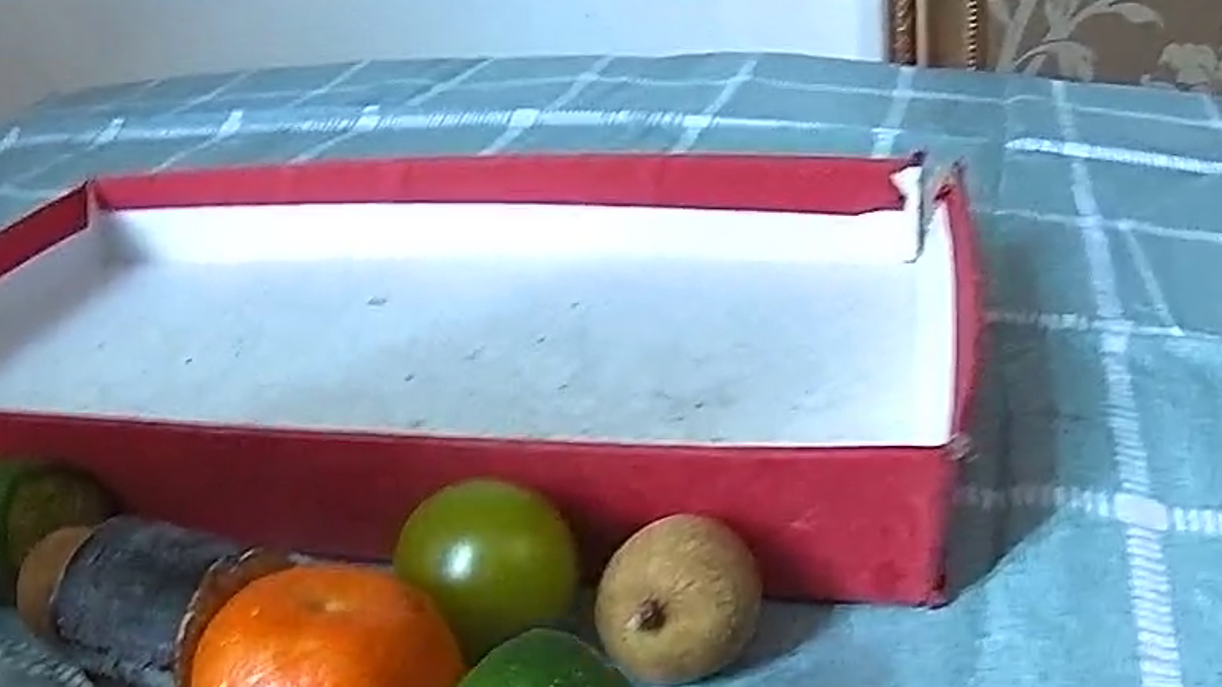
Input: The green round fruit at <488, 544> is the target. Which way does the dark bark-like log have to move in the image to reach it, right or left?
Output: Right
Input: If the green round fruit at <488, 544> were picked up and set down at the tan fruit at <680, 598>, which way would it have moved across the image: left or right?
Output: Right
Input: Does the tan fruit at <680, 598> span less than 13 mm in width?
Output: No
